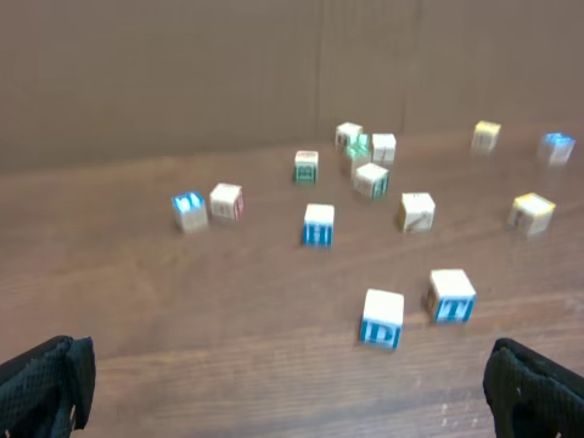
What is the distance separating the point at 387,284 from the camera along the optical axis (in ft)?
1.233

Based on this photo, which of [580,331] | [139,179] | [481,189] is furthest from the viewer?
[139,179]

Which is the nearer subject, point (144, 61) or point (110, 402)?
point (110, 402)

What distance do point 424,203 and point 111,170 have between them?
1.444 ft

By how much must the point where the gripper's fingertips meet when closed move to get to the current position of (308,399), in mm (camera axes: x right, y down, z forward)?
(17, 94, 185)

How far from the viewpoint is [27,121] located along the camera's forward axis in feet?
1.872

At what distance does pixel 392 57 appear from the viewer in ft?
1.958

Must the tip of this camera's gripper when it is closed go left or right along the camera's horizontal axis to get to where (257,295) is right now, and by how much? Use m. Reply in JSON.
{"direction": "left", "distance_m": 0.027}

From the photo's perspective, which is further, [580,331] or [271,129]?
[271,129]

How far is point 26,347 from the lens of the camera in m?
0.318

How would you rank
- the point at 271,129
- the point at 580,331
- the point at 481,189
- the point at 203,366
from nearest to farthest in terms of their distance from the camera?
the point at 203,366, the point at 580,331, the point at 481,189, the point at 271,129

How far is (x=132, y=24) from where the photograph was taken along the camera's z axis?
51.7 centimetres

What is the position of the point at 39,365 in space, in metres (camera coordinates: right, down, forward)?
(-0.050, 0.029, 0.076)

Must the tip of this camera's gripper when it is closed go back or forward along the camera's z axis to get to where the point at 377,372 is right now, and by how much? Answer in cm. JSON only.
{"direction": "forward", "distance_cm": 20.3}

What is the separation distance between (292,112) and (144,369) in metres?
0.444

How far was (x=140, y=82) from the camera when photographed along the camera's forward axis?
22.09 inches

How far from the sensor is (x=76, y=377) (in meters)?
0.089

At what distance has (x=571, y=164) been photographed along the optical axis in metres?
0.567

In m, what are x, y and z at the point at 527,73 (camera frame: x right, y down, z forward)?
(0.380, -0.235, 0.652)

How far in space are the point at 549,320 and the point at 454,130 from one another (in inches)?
16.19

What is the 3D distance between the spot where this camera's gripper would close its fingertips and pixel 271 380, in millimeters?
216

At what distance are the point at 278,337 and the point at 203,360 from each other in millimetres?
62

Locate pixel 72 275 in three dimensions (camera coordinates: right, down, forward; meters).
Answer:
(-0.223, 0.057, 0.389)

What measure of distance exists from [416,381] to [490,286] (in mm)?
134

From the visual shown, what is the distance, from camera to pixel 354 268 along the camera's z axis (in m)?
0.396

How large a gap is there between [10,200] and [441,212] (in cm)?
55.7
